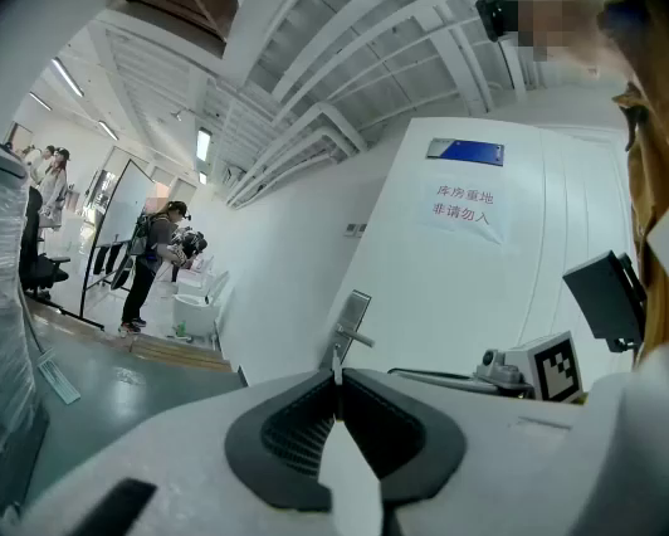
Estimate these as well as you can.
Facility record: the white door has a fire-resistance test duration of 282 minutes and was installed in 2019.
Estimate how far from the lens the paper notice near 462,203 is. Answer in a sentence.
It's about 53.7 centimeters away.
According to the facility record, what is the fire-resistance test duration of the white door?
282 minutes
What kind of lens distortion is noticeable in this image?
Wide-angle, fisheye-like distortion
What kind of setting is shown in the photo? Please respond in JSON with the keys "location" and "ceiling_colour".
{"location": "indoor workspace", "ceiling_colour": "white"}
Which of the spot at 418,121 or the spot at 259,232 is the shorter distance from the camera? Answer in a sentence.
The spot at 418,121 is closest.
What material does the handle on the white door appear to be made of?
Metal
